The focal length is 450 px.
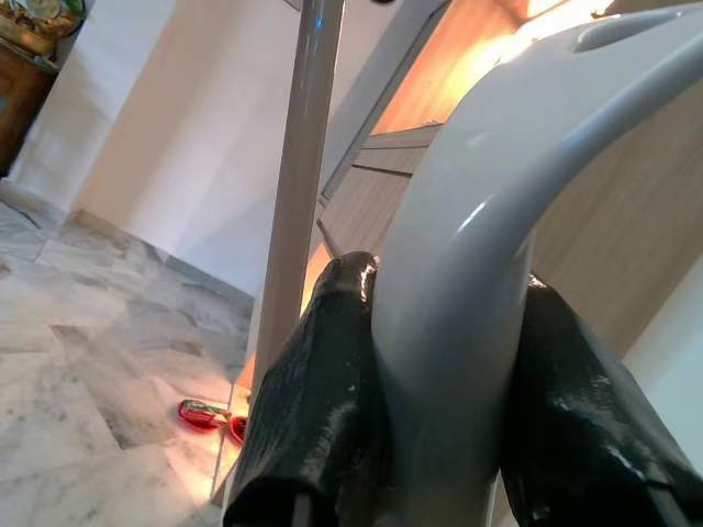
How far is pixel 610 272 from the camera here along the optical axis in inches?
33.61

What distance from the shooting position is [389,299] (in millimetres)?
60

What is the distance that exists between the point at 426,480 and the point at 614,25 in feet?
0.245

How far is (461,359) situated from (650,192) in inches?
37.65

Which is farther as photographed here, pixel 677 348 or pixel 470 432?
pixel 677 348

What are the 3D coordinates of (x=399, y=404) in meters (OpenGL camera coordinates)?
(0.007, -0.020, -0.061)

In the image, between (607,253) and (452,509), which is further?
(607,253)

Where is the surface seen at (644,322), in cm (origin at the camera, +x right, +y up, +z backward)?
(58.7, -12.7, -87.4)

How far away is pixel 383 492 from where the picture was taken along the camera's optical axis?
6.5 cm

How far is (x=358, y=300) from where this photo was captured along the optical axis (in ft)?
0.219

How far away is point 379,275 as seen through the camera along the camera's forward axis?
0.211 feet

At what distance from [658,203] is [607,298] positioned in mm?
201

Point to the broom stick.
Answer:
[296, 187]

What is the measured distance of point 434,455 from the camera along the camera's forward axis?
0.063 metres

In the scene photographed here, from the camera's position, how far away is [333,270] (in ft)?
0.248

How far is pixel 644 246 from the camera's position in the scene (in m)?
0.848

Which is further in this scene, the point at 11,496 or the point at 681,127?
the point at 11,496
